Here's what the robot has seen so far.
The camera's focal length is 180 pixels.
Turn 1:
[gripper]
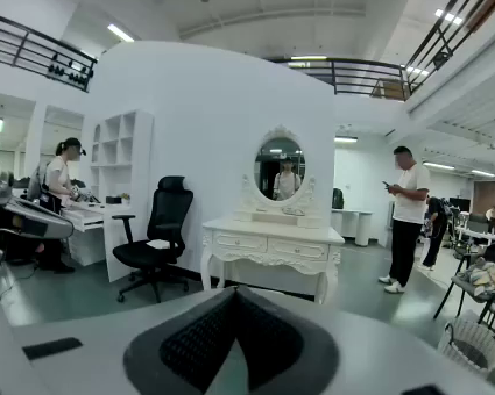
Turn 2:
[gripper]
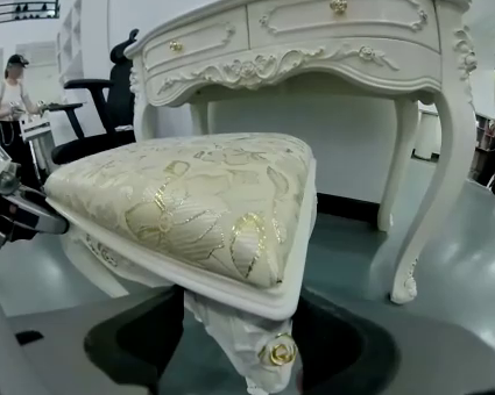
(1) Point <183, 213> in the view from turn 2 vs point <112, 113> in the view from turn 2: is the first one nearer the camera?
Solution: Yes
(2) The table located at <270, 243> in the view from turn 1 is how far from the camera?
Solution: About 3.7 ft.
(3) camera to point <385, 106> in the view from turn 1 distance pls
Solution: I'd estimate 8.2 ft.
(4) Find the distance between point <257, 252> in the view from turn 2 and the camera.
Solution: That's 0.2 ft.
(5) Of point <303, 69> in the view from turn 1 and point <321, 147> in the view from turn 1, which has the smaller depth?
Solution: Point <321, 147> in the view from turn 1, it seems.
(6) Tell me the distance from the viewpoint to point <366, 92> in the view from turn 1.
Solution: I'd estimate 8.8 ft.
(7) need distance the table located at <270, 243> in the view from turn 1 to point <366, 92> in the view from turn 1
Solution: roughly 11.2 ft
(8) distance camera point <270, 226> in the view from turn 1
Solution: 4.2 ft, roughly.
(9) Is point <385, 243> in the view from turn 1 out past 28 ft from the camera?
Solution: No
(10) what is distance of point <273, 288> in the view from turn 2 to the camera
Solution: Maybe 0.2 ft.
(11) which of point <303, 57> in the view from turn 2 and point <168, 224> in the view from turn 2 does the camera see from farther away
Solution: I'd go with point <303, 57> in the view from turn 2.
